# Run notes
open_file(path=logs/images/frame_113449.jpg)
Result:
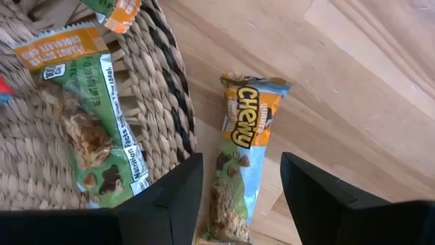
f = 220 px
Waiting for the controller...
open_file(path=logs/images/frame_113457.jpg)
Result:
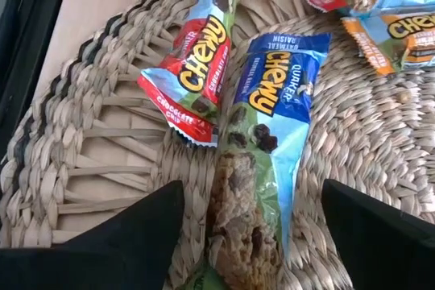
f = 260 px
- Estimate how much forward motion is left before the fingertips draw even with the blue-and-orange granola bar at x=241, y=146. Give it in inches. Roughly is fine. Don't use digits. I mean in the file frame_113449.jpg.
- One inch.
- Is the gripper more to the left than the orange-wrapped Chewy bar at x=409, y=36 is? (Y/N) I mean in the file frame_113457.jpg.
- Y.
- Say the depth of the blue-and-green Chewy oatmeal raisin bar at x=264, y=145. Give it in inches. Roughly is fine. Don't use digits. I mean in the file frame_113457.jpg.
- Four inches.
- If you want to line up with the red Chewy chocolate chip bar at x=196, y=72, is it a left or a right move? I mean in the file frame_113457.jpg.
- Left.
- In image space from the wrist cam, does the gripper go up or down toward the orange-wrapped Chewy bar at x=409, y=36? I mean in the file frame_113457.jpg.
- Up.
